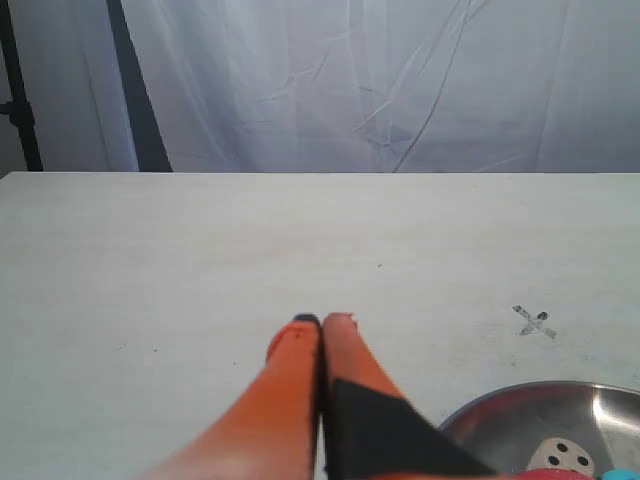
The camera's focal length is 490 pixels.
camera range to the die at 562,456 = 27.1 cm.
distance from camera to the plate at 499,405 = 32.5 cm.
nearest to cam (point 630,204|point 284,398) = Point 284,398.
